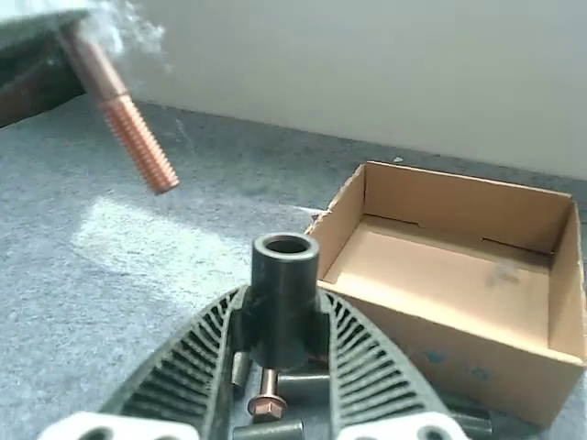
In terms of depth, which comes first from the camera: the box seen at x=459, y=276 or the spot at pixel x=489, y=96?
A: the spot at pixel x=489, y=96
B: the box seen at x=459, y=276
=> B
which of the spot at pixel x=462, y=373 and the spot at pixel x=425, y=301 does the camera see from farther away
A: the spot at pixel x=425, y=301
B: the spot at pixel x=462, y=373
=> A
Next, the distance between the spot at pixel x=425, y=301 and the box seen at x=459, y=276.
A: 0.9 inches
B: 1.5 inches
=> B
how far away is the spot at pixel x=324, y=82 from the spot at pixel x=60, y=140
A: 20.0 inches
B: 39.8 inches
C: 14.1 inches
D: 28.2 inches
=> C
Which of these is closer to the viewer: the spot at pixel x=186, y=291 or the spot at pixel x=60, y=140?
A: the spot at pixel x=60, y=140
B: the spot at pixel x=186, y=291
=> B
